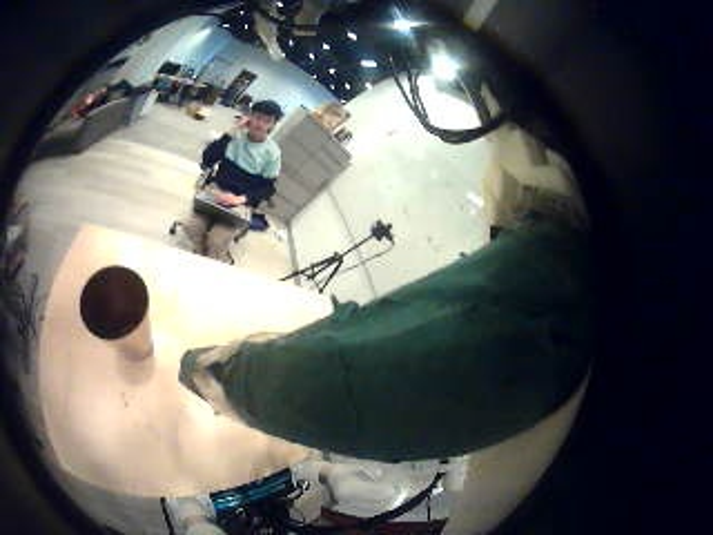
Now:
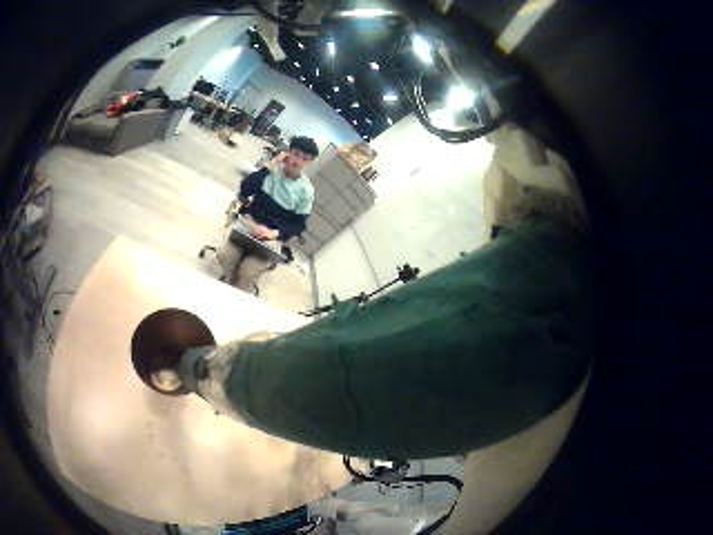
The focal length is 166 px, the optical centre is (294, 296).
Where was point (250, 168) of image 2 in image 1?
[215, 137]
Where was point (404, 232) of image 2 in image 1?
[380, 192]
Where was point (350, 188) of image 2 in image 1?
[324, 150]
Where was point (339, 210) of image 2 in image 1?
[314, 173]
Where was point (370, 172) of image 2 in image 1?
[344, 133]
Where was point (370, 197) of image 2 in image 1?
[345, 158]
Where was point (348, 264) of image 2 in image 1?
[325, 227]
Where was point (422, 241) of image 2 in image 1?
[402, 204]
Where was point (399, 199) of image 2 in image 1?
[376, 159]
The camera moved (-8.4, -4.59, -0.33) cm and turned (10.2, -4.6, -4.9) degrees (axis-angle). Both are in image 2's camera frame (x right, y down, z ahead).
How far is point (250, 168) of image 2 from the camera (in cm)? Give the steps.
Same point in image 1: (215, 137)
Lens distortion: too large to triangulate
Depth ≈ 318.8 cm
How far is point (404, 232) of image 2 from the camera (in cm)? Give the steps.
Same point in image 1: (380, 192)
Lens distortion: too large to triangulate
Depth ≈ 146.6 cm
